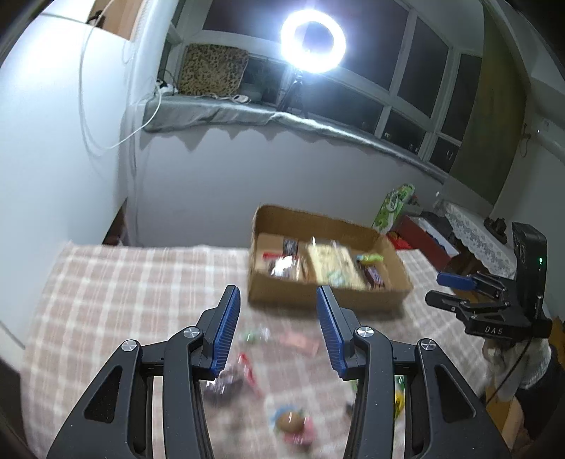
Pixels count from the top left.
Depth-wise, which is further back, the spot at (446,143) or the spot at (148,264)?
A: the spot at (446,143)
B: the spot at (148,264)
A
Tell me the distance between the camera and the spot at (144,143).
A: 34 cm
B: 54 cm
B
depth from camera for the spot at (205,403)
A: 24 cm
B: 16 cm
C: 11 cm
B
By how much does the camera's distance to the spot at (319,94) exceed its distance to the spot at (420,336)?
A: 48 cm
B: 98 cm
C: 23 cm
B
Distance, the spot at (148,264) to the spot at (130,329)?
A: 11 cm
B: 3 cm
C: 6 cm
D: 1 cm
A
